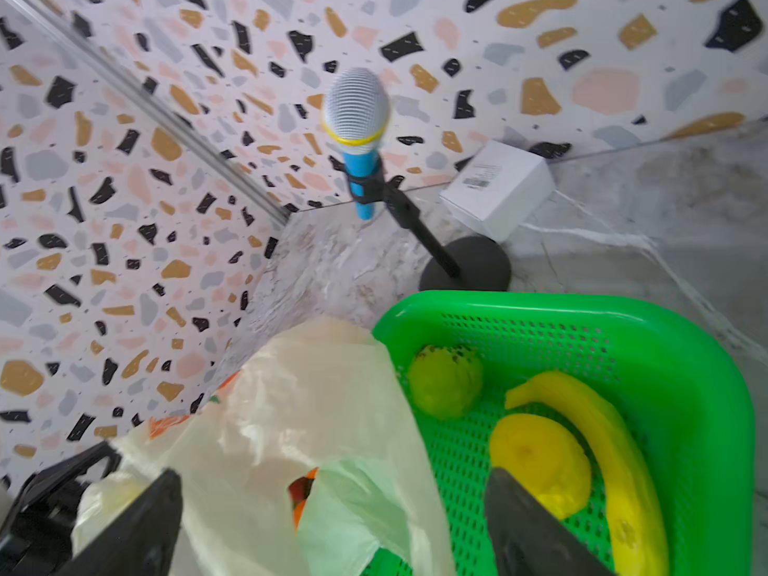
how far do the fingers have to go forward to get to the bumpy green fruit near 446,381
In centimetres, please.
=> 19.1 cm.
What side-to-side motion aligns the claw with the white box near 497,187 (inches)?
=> Right 7.8 in.
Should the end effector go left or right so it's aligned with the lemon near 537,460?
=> Right.
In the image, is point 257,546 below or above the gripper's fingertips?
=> Below.
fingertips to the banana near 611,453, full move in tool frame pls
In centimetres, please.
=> Right 19.8 cm; down 12.2 cm; forward 10.8 cm.
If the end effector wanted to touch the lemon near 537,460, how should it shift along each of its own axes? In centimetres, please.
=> Right 14.9 cm; down 13.1 cm; forward 11.0 cm.
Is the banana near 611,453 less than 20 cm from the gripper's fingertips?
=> Nope.
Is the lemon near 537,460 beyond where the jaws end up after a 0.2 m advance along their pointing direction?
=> Nope.
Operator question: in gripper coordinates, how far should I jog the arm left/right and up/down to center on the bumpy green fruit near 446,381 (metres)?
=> Right 0.107 m; down 0.133 m.
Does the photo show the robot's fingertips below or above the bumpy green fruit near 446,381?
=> Below.
